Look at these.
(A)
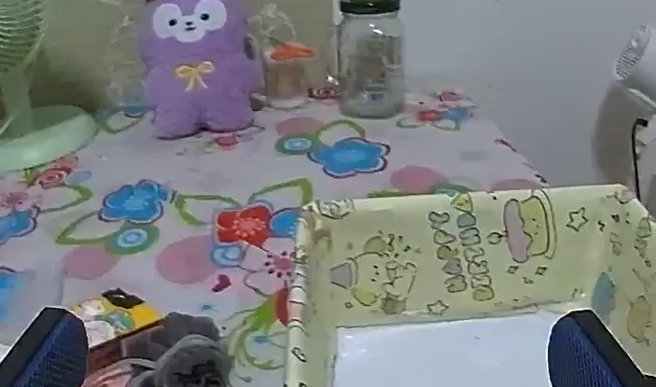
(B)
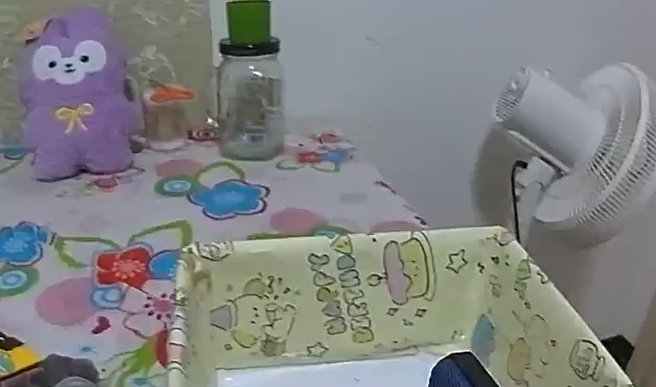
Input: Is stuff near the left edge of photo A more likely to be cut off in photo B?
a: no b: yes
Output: b
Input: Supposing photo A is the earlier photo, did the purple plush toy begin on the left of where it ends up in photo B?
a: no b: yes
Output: a
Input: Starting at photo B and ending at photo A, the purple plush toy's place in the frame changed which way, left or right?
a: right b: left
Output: a
